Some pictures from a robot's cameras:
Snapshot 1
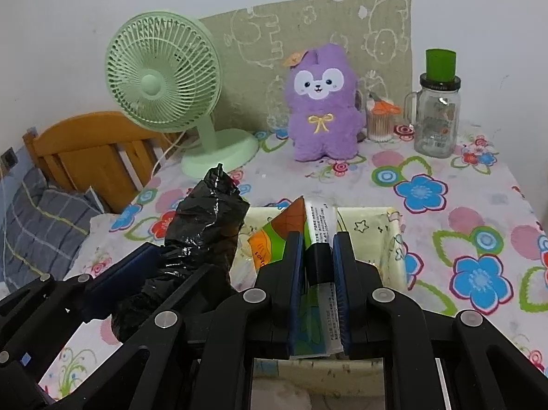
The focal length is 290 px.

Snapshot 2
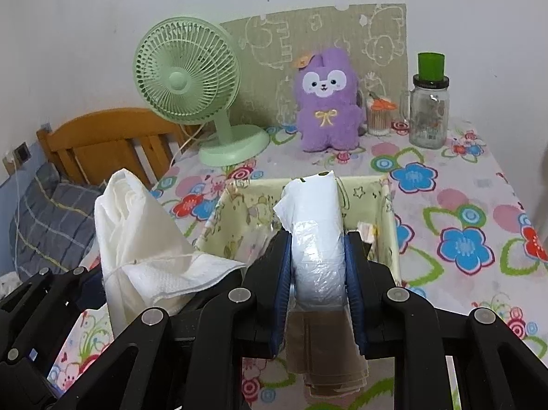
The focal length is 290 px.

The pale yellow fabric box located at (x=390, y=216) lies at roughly 27 cm from the camera.
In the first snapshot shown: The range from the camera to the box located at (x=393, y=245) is 22 cm.
